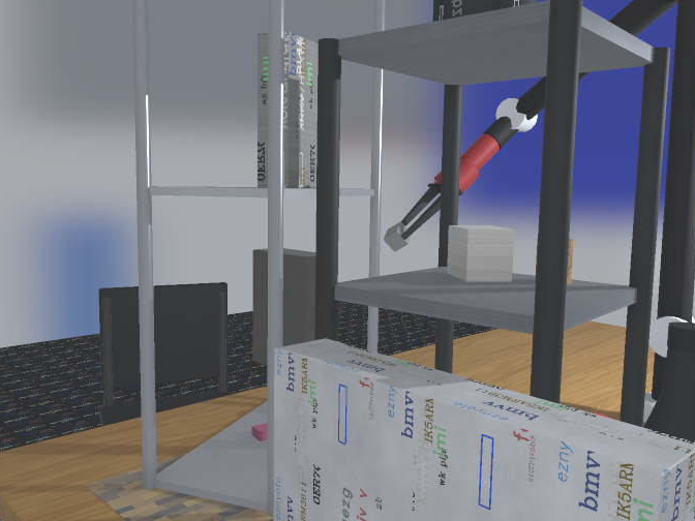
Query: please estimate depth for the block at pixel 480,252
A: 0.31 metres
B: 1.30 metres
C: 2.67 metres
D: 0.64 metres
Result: D
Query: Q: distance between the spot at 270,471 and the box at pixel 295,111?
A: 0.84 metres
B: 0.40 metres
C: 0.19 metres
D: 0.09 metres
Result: B
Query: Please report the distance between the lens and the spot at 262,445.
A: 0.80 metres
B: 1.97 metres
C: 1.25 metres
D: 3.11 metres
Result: A
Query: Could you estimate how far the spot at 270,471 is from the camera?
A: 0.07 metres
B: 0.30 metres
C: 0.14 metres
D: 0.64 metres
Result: D
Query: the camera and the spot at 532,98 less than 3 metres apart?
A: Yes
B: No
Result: A
